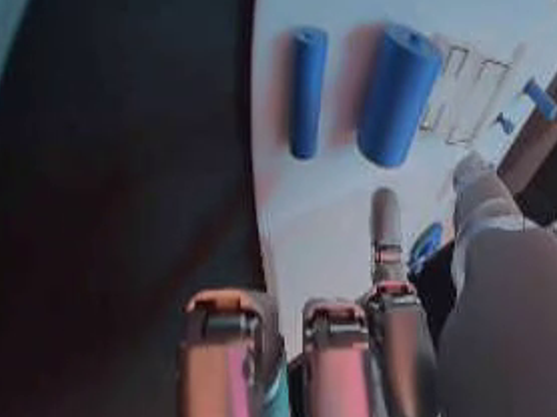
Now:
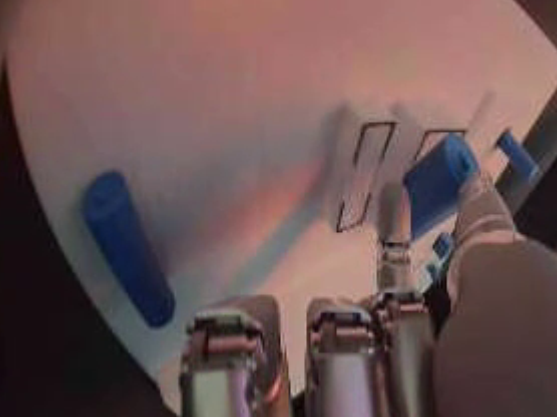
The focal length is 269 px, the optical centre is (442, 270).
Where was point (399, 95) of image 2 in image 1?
[466, 32]
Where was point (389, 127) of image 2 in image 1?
[464, 49]
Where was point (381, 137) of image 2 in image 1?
[458, 55]
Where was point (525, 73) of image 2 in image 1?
[546, 30]
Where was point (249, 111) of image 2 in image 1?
[387, 18]
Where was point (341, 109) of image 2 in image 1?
[433, 33]
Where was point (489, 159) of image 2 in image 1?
[516, 102]
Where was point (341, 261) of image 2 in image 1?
[407, 167]
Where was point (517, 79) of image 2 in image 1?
[540, 35]
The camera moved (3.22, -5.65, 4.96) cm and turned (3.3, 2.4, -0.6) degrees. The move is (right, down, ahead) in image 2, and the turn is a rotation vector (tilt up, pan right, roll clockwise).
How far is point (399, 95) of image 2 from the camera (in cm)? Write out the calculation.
Match in image 1: (466, 32)
Lens distortion: too large to triangulate
Depth ≈ 12.0 cm
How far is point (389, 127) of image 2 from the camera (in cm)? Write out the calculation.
Match in image 1: (464, 49)
Lens distortion: too large to triangulate
Depth ≈ 11.2 cm
